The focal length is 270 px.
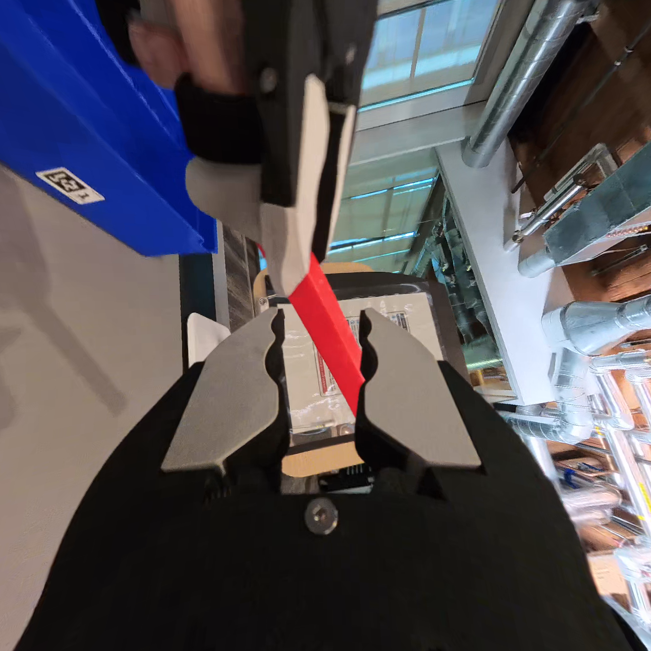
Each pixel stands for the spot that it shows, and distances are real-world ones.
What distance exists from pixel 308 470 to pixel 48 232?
40.9cm

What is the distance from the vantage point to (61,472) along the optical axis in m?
0.23

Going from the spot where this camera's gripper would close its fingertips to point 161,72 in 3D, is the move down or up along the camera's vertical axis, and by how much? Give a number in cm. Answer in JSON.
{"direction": "up", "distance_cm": 10.0}

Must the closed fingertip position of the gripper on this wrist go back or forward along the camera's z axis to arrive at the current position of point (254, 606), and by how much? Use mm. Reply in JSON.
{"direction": "back", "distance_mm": 105}

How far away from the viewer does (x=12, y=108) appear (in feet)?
0.62

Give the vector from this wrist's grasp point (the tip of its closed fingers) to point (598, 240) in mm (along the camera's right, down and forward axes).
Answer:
(1854, -573, 1710)

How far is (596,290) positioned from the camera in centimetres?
261.3

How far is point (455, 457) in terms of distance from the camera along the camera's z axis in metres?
0.06

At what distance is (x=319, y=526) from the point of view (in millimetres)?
52

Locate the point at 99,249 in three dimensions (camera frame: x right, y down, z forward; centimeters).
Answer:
(-26.0, -8.8, 31.5)

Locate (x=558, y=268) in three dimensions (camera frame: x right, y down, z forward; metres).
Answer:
(2.291, -0.564, 2.681)

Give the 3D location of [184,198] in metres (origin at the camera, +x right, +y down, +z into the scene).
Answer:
(-0.212, -0.192, 0.412)

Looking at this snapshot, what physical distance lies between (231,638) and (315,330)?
0.449ft

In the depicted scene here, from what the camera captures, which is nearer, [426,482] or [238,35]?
[426,482]

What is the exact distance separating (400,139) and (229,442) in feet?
12.37

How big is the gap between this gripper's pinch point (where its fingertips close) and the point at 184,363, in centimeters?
37.6

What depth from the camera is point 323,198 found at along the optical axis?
0.482 ft

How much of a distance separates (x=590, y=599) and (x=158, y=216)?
0.38m

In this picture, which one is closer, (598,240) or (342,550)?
(342,550)

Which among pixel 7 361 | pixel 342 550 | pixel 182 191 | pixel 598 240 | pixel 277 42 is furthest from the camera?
pixel 598 240

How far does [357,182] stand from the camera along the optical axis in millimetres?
3473

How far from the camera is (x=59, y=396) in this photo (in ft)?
0.80

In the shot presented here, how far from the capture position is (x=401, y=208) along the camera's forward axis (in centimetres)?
481.0

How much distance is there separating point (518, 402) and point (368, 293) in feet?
8.97

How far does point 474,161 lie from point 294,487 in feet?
13.97

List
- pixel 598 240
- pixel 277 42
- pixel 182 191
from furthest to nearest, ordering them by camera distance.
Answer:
pixel 598 240 > pixel 182 191 > pixel 277 42

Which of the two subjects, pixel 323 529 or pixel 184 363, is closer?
pixel 323 529
